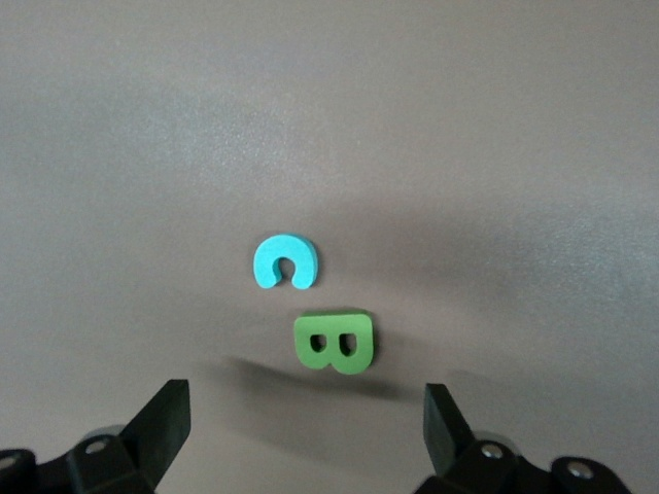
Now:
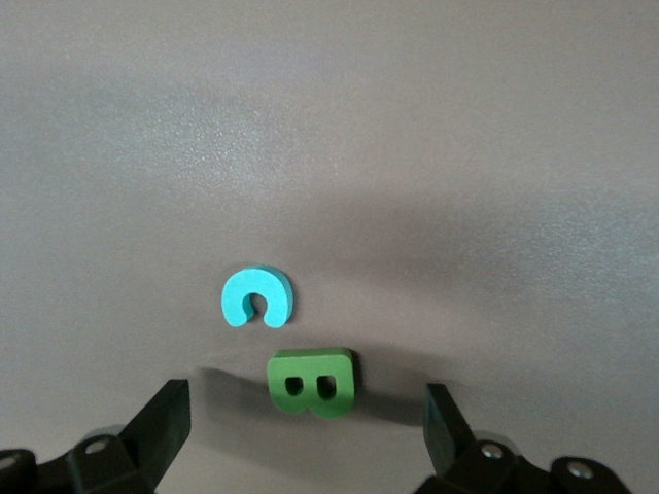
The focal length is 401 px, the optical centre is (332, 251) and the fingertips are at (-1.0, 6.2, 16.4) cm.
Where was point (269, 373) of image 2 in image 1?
[295, 330]
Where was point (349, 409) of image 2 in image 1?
[368, 364]
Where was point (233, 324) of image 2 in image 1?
[263, 286]
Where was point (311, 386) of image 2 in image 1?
[334, 343]
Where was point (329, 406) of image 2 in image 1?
[350, 361]
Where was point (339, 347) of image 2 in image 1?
[359, 309]
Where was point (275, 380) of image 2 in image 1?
[301, 337]
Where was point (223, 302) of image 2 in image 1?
[255, 265]
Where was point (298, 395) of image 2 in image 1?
[321, 351]
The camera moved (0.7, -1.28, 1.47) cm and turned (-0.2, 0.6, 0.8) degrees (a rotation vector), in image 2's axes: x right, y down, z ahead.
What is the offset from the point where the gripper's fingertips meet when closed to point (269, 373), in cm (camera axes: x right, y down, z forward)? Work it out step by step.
Same point in image 1: (295, 330)
Lens distortion: small
With the camera's turn undone = (295, 330) rotated by (0.2, -0.6, -0.8) degrees = (292, 329)
Disparity in y = 329 - 373 = -44 px
Pixels from centre = 329 - 251 = 78 px
Depth = (focal length * move down - pixels from centre * move ahead) / disparity = (401 * (-1.28) - 78 * 1.47) / (-44) = (-513.28 - 114.66) / (-44) = -627.94 / (-44) = 14.3 cm
Right of the camera = (x - centre x) * depth / focal length = (269 - 332) * 14.3 / 401 = -2.2 cm
Down from the camera = (y - centre y) * depth / focal length = (373 - 251) * 14.3 / 401 = 4.4 cm
Offset = (right, down, depth) - fingertips = (-2.2, 4.4, 14.3) - (-1.0, 6.2, 16.4) = (-1.2, -1.8, -2.1) cm
Would closing now pinch that exact spot? no
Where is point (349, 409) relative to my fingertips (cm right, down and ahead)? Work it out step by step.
Same point in image 1: (368, 364)
Lens distortion: small
With the camera's turn undone = (368, 364) rotated by (0.2, -0.6, -0.8) degrees = (365, 362)
Disparity in y = 362 - 409 = -47 px
Pixels from centre = 362 - 251 = 111 px
Depth = (focal length * move down - pixels from centre * move ahead) / disparity = (401 * (-1.28) - 111 * 1.47) / (-47) = (-513.28 - 163.17) / (-47) = -676.45 / (-47) = 14.4 cm
Right of the camera = (x - centre x) * depth / focal length = (349 - 332) * 14.4 / 401 = 0.6 cm
Down from the camera = (y - centre y) * depth / focal length = (409 - 251) * 14.4 / 401 = 5.7 cm
Offset = (right, down, depth) - fingertips = (0.6, 5.7, 14.4) - (-1.0, 6.2, 16.4) = (1.6, -0.5, -2.0) cm
Would closing now pinch that exact spot? yes
